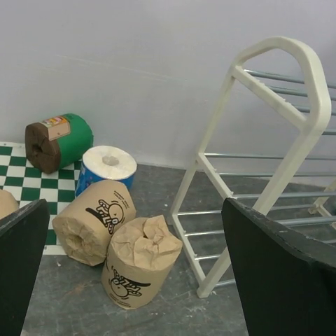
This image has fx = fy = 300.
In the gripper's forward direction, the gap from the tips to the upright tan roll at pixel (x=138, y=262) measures 3.5 inches.
